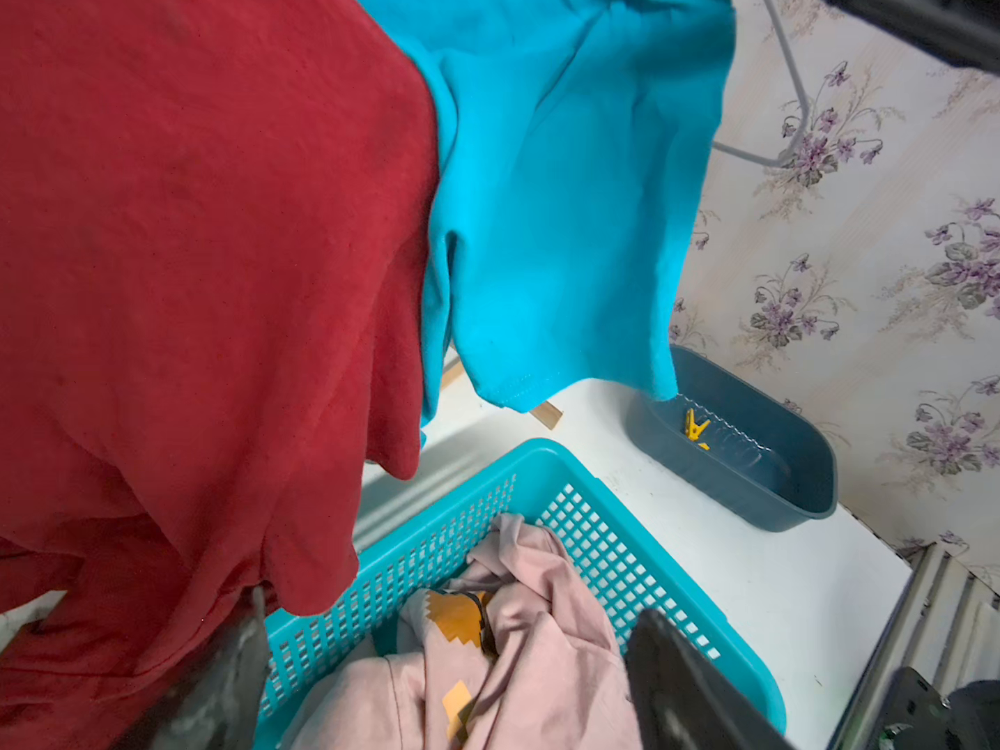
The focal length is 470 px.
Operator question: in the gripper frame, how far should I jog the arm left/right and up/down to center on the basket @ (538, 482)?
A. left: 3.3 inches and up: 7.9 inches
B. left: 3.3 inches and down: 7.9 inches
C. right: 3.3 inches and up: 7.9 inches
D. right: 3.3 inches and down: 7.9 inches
D
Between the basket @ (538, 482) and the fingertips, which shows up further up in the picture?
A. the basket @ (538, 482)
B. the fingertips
A
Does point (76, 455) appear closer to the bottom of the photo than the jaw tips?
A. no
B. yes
A
